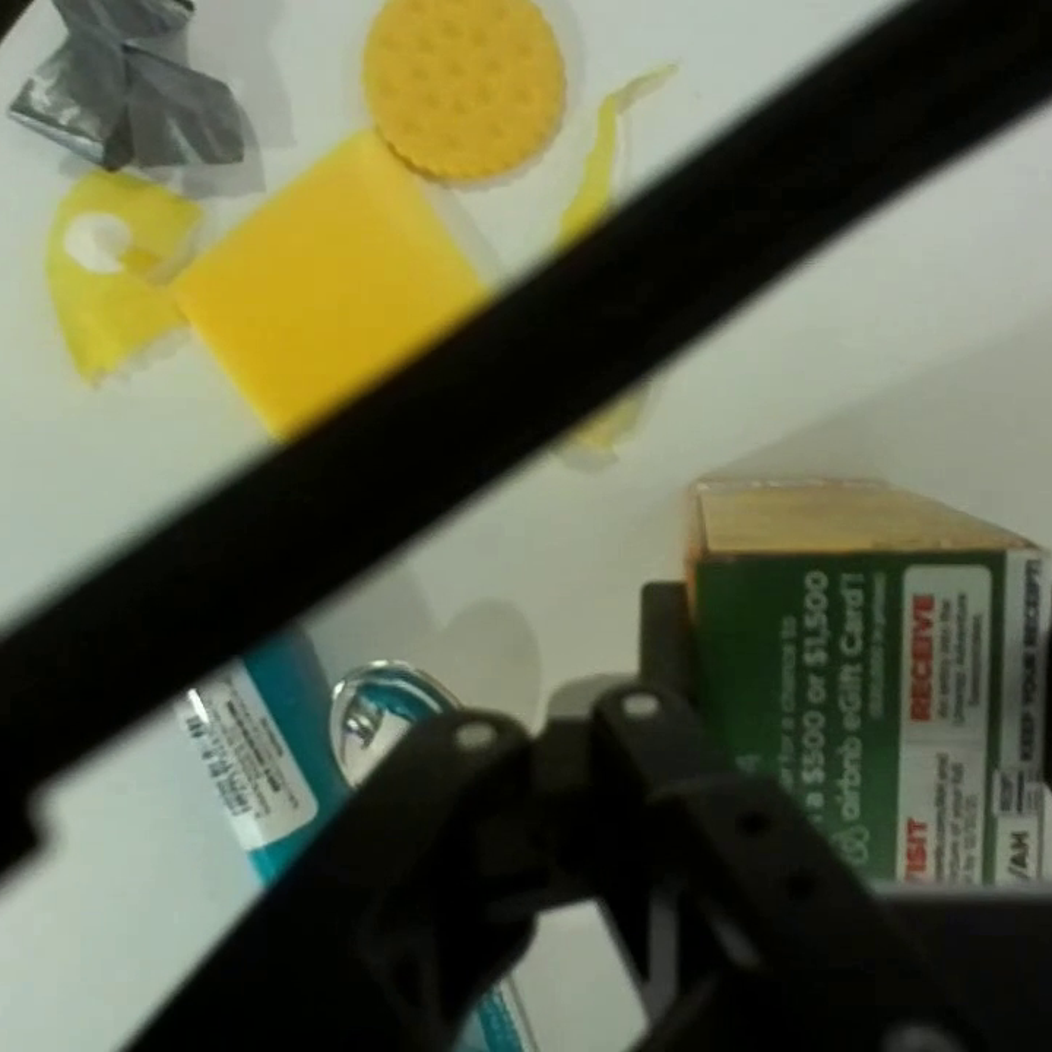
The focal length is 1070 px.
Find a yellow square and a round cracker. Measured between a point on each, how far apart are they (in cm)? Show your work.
Yellow square: pixel (336, 284), depth ≈ 26.1 cm
Round cracker: pixel (463, 88), depth ≈ 25.5 cm
Gap in the image plane ≈ 5.5 cm
Depth gap = 26.1 - 25.5 = 0.6 cm
Distance = √(gap in the image plane² + depth gap²) = √(5.5² + 0.6²) = 5.5 cm
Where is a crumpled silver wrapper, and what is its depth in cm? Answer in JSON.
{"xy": [130, 94], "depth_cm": 24.7}
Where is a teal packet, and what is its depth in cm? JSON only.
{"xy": [271, 731], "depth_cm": 24.9}
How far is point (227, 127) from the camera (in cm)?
25.4
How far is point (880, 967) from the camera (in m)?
0.076
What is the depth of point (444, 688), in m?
0.276
